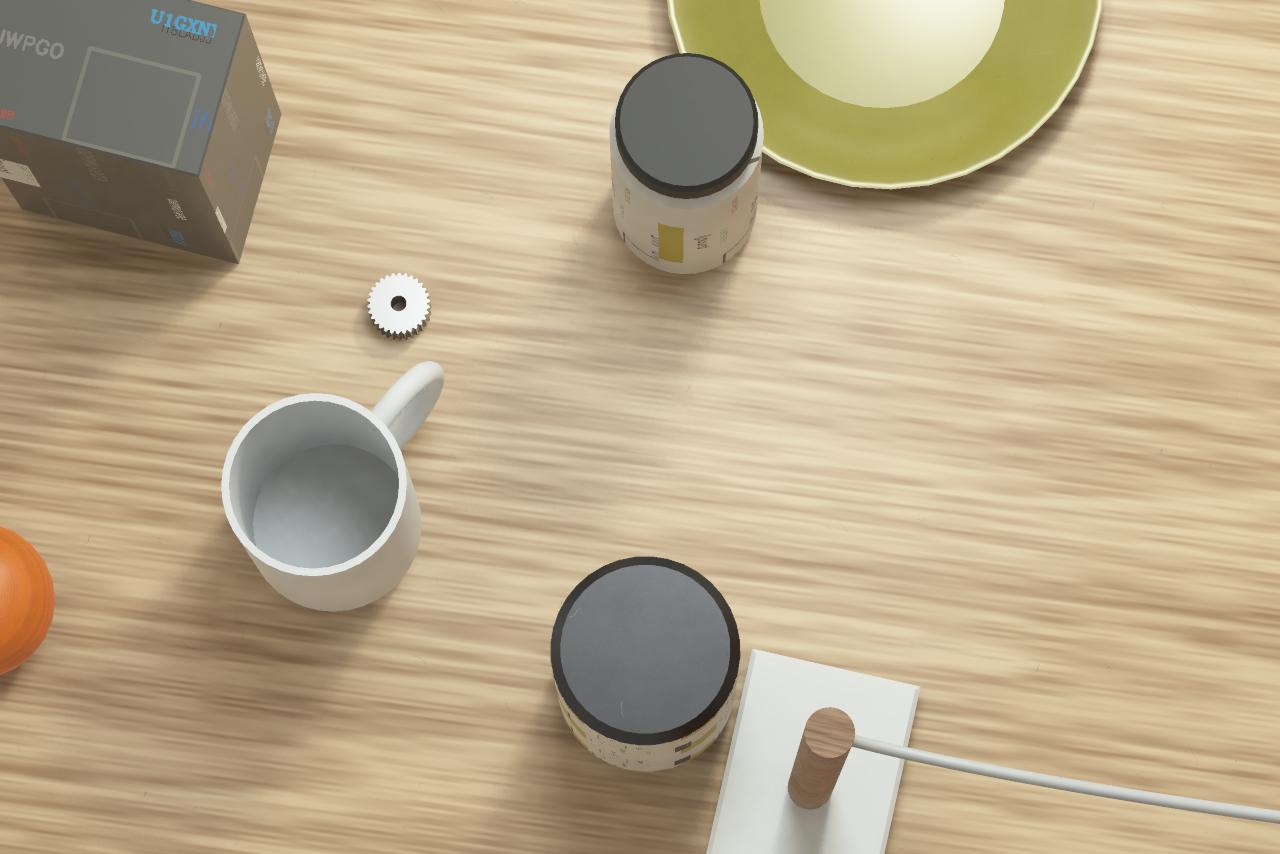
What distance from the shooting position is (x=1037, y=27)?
68.03 inches

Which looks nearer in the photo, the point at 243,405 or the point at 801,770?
the point at 801,770

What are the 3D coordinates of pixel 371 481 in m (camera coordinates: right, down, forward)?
(-0.112, 0.023, 1.701)

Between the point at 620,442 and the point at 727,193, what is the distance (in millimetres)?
151

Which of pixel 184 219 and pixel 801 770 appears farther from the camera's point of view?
pixel 184 219

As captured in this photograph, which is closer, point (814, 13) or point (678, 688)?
point (678, 688)

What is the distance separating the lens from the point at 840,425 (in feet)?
5.605

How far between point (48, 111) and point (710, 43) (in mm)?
299

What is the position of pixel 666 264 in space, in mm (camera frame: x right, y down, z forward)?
(11, -68, 1702)

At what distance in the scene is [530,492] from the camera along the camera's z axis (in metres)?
1.704

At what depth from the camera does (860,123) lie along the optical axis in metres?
1.724

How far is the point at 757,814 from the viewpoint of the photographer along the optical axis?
1.664 metres

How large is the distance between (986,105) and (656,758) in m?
0.317

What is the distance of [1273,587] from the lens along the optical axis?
1695 millimetres

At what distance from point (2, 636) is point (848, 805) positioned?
350 millimetres

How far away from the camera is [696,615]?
158.3 centimetres

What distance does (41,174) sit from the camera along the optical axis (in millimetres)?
1645
